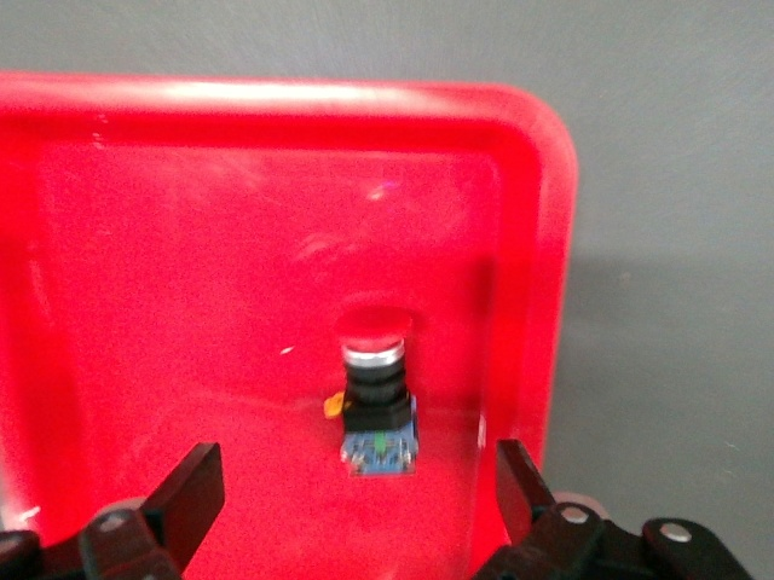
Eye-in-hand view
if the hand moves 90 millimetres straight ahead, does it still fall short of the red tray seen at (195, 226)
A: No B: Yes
A
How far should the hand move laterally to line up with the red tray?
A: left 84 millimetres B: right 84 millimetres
A
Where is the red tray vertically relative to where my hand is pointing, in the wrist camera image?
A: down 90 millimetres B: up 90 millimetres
B
